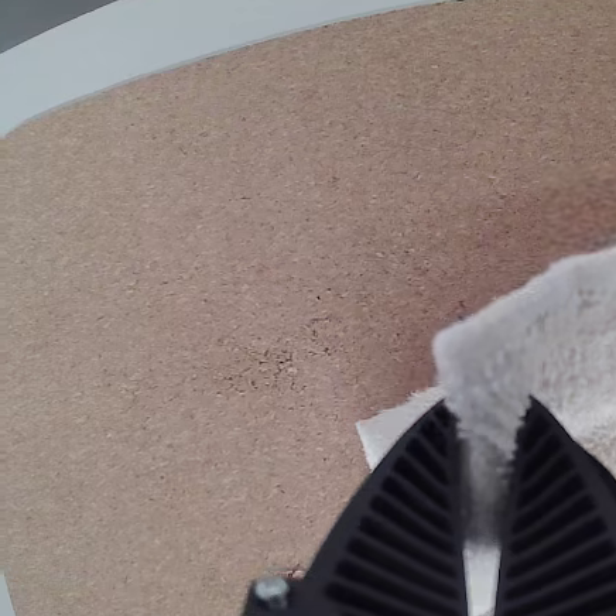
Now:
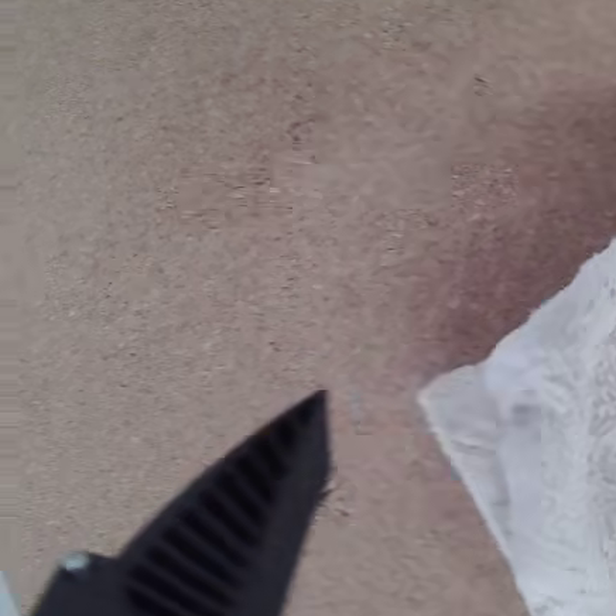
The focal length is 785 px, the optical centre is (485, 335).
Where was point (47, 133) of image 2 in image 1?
[97, 275]
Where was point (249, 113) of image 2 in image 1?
[276, 303]
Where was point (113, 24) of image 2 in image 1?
[162, 192]
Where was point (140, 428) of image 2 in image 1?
[163, 535]
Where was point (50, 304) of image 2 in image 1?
[91, 422]
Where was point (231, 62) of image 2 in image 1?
[263, 255]
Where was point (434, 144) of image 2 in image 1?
[419, 354]
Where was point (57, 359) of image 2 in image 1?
[94, 468]
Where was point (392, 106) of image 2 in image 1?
[389, 318]
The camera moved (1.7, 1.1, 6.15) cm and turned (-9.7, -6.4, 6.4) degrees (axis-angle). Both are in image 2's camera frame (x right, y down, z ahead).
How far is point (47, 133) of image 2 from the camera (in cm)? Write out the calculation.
Match in image 1: (97, 275)
Lens distortion: too large to triangulate
Depth by eye ~ 18.8 cm
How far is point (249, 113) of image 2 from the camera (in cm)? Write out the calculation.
Match in image 1: (276, 303)
Lens distortion: too large to triangulate
Depth by eye ~ 18.4 cm
